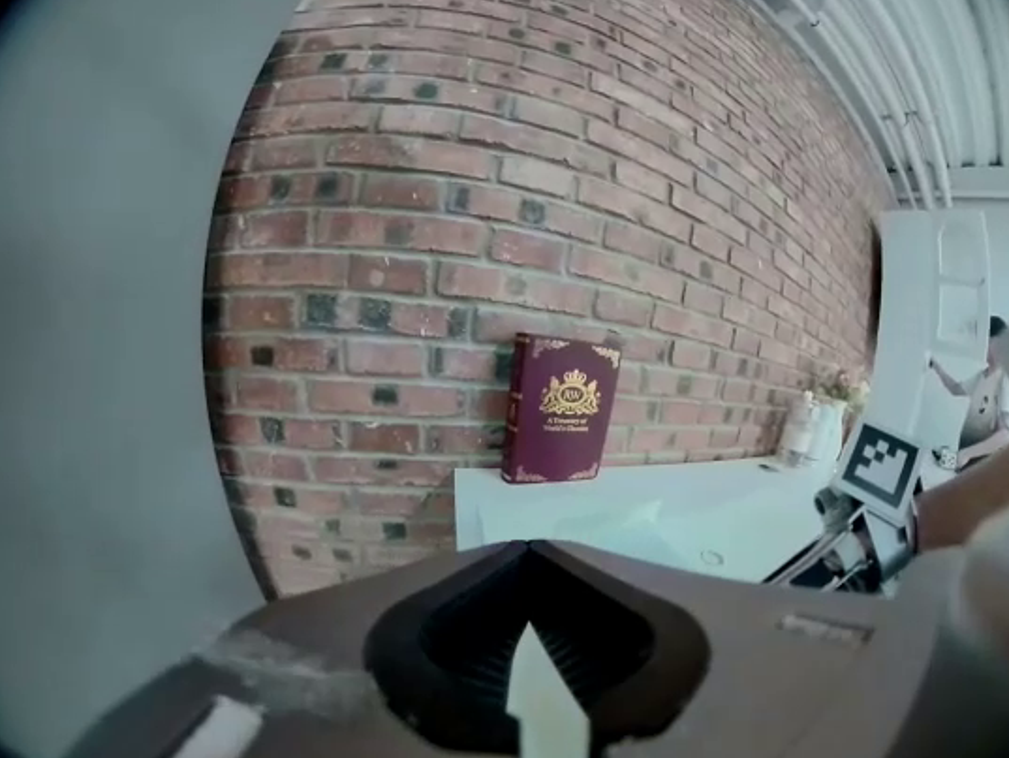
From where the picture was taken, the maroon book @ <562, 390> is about 395 millimetres away.
